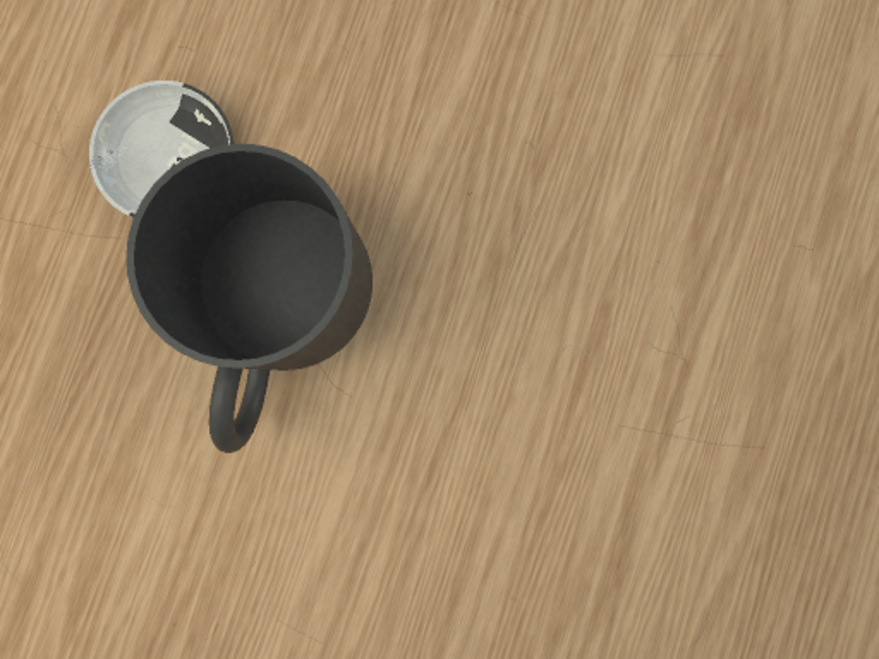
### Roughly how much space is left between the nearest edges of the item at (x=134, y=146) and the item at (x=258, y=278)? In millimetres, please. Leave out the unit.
7

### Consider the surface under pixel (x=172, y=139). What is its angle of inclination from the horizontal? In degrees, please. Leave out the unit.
0

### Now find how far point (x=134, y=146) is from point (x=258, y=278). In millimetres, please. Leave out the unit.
93

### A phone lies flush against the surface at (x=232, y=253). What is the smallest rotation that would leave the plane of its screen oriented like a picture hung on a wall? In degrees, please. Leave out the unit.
90

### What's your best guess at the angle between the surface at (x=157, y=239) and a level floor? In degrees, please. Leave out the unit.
90

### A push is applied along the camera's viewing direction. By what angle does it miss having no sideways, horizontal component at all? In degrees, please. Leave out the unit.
4

